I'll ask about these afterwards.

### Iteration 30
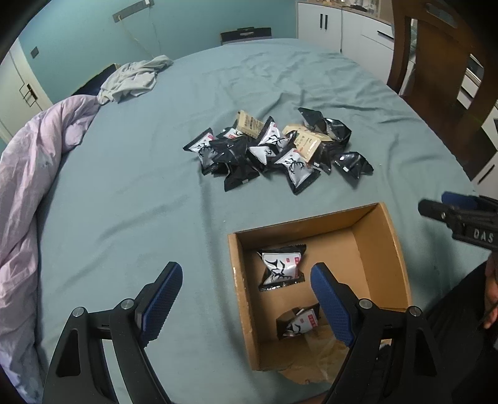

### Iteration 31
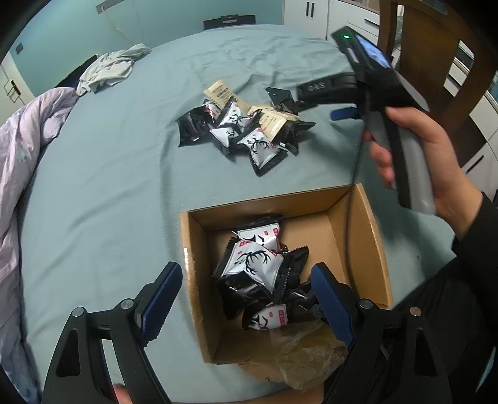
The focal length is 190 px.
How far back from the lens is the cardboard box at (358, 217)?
17.3cm.
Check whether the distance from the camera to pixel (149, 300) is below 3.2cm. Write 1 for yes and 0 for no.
0
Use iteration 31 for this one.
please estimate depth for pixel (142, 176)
25.9cm.
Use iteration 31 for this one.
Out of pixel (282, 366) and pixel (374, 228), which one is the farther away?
Pixel (374, 228).
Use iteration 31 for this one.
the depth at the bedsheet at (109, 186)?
25.7cm.
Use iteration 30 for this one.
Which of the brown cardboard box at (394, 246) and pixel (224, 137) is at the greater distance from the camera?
Pixel (224, 137).
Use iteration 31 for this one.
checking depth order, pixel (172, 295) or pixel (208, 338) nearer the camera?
Pixel (172, 295).
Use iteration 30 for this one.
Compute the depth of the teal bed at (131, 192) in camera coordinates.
30.0cm.
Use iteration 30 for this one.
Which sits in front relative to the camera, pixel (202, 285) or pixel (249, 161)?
Pixel (202, 285).
